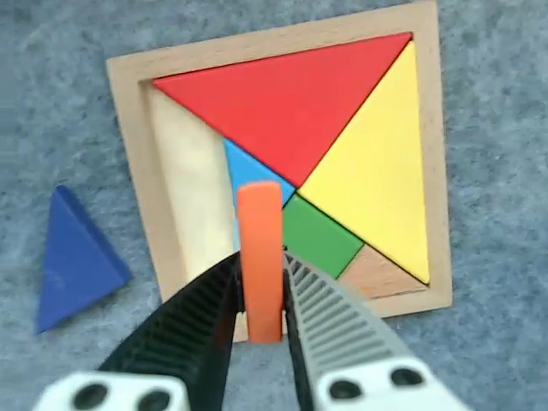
Looking at this photo, is the surface at (x=147, y=80) or the surface at (x=495, y=242) farther from where the picture was taken? surface at (x=495, y=242)
Checking: how far is the dark blue triangle at (x=74, y=257) from my camera right now in m? 0.157
What's the straight distance from the tray at (x=144, y=154) over to the surface at (x=218, y=319) in m? 0.080
Checking: how far is the surface at (x=527, y=254) from the carpet at (x=51, y=102) in m? 0.207
what is distance between the surface at (x=348, y=125) and the dark blue triangle at (x=74, y=257)
Answer in m. 0.121
Can you measure the surface at (x=97, y=102) to the surface at (x=147, y=80) in m? 0.025
